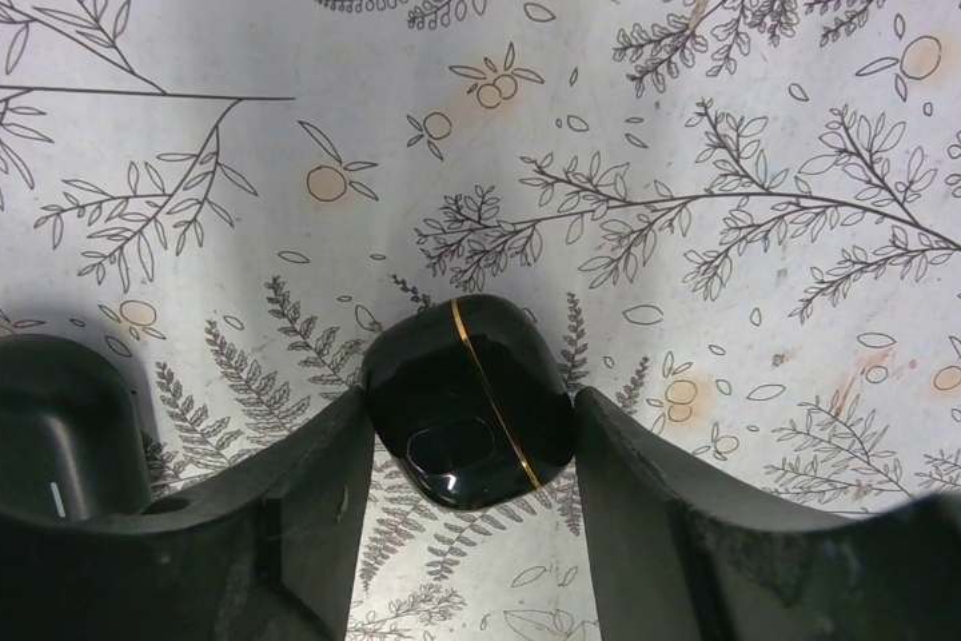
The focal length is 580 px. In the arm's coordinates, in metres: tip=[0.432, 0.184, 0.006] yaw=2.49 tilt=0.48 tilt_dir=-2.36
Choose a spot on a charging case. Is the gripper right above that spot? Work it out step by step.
Charging case: at (40, 415)
Where the gripper would land: (473, 398)
Gap right in the image ≈ -0.094 m
Gap up in the image ≈ 0.011 m (measured in the arm's xy plane; from this camera angle, the point appears below the landing spot)
Image right, in the arm's axes = (cos(yaw), sin(yaw)) = (cos(2.49), sin(2.49)) = (-0.795, 0.606)
Image up, in the arm's axes = (-sin(yaw), cos(yaw)) = (-0.606, -0.795)
Move = gap right * image right + gap up * image up = -0.094 * (-0.795, 0.606) + 0.011 * (-0.606, -0.795) = (0.068, -0.066) m
Target = tip + move = (0.432, 0.184) + (0.068, -0.066) = (0.500, 0.118) m
Distance to move = sqrt(0.068^2 + (-0.066)^2) = 0.095 m
Lined up (within 0.02 m)? 0.095 >= 0.02, so no
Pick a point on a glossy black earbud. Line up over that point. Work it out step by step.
Glossy black earbud: at (439, 362)
Where the gripper would land: (473, 398)
Gap right in the image ≈ -0.009 m
Gap up in the image ≈ 0.018 m
Image right, in the arm's axes = (cos(yaw), sin(yaw)) = (cos(2.49), sin(2.49)) = (-0.795, 0.606)
Image up, in the arm's axes = (-sin(yaw), cos(yaw)) = (-0.606, -0.795)
Move = gap right * image right + gap up * image up = -0.009 * (-0.795, 0.606) + 0.018 * (-0.606, -0.795) = (-0.004, -0.020) m
Target = tip + move = (0.432, 0.184) + (-0.004, -0.020) = (0.428, 0.164) m
Distance to move = sqrt((-0.004)^2 + (-0.020)^2) = 0.02040 m
Already lined up (within 0.02 m)? 0.02040 >= 0.02, so no
